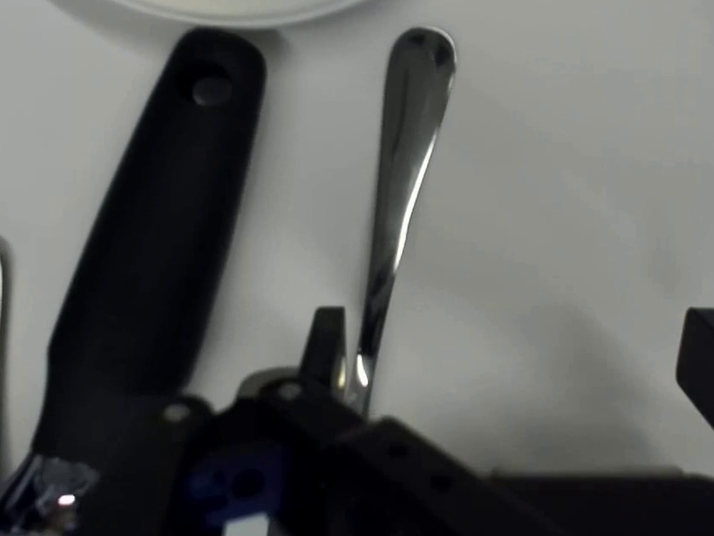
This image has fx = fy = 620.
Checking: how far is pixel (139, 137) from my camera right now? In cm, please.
around 16.3 cm
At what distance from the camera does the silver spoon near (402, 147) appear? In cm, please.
around 17.9 cm
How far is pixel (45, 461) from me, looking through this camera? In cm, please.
around 16.1 cm
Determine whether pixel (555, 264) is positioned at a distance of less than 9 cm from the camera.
no
